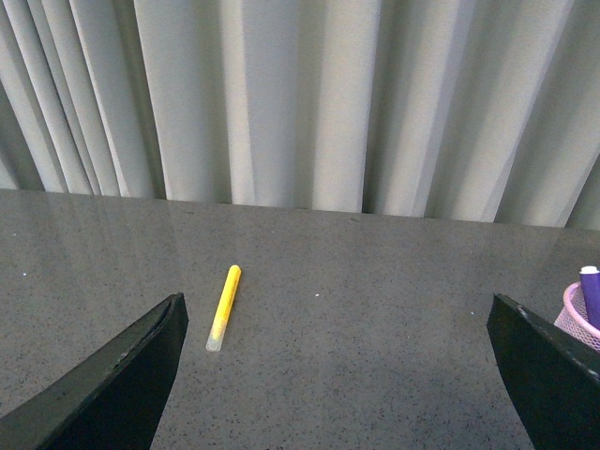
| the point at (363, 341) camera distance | 419 mm |
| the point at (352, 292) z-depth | 491 mm |
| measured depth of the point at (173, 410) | 338 mm |
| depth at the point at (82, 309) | 444 mm |
